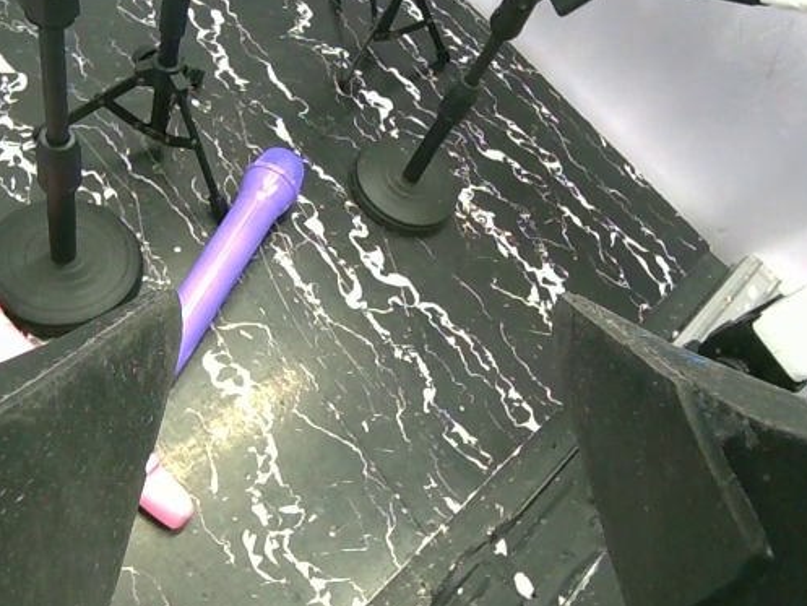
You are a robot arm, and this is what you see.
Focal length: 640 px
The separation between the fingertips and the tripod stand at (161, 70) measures 39.0 centimeters.
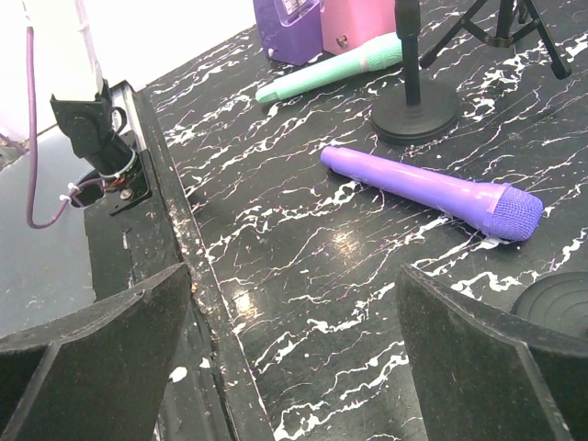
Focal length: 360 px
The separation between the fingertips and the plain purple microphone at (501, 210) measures 23.4 centimeters.
